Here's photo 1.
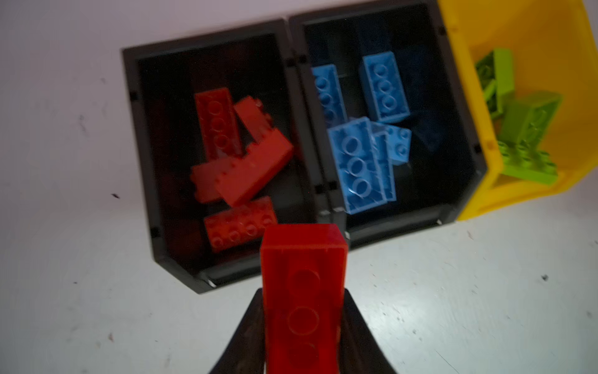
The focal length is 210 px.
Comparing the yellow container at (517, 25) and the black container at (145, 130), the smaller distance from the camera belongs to the black container.
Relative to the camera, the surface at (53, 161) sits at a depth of 21.5cm.
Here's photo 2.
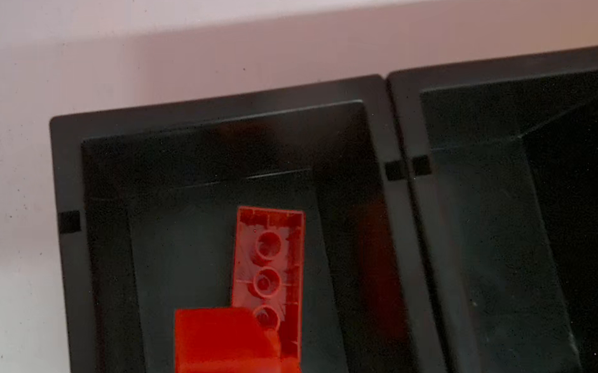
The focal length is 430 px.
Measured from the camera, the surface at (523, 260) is 24.5cm away.
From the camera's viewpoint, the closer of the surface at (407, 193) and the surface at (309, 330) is the surface at (407, 193).
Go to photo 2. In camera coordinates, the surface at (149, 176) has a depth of 18.4cm.
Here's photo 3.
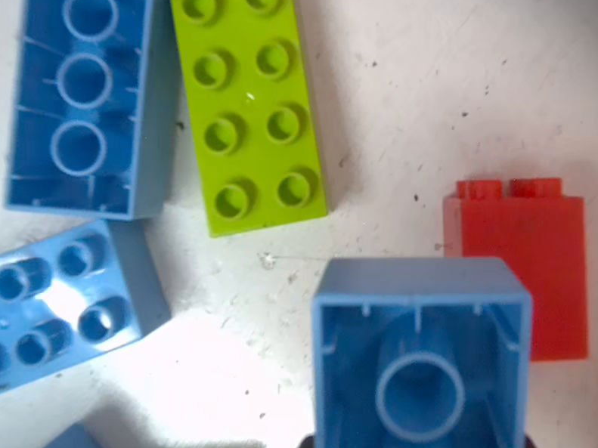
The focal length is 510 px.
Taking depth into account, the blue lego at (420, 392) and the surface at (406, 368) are 0.4cm apart.
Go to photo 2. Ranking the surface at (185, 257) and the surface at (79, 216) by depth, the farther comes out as the surface at (185, 257).
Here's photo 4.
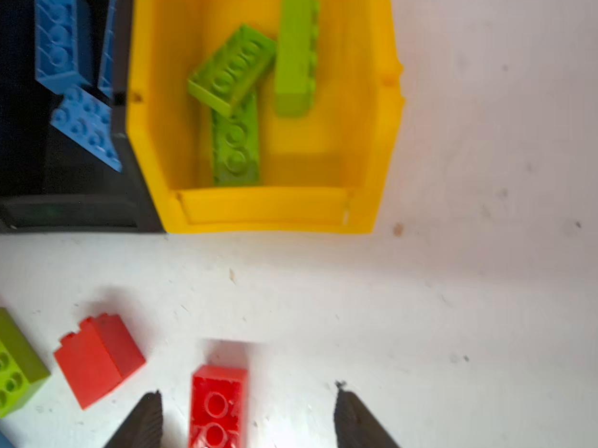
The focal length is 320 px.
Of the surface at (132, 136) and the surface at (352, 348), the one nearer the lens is the surface at (132, 136).
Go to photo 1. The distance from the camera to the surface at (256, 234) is 19.5cm.
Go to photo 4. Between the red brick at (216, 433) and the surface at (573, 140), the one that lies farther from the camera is the surface at (573, 140).
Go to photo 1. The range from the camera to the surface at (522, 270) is 22.7cm.
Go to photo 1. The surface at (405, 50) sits 19.7cm from the camera.
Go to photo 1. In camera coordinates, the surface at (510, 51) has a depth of 21.6cm.
